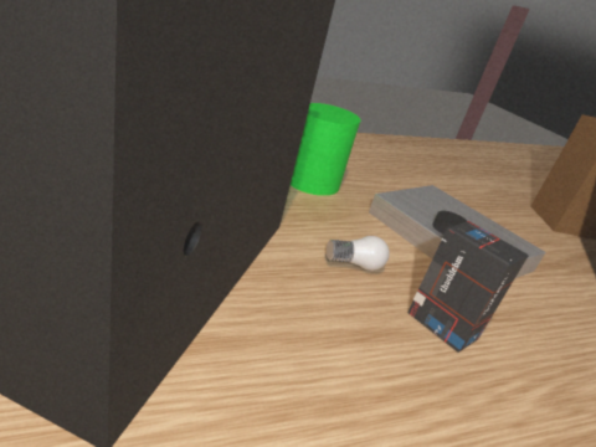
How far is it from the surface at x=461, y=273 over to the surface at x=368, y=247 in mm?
63 millimetres
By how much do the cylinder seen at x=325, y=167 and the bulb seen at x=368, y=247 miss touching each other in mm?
86 millimetres
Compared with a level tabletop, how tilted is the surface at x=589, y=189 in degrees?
90°
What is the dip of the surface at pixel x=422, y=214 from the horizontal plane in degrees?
0°
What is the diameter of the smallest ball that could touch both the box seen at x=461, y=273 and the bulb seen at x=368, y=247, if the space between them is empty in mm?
32 millimetres
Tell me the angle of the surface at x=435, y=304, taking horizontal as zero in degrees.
90°
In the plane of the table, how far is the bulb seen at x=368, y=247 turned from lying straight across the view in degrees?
12°
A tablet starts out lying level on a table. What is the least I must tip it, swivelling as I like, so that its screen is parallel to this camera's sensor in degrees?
61°
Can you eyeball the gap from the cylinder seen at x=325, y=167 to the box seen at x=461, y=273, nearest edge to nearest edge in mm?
135 millimetres
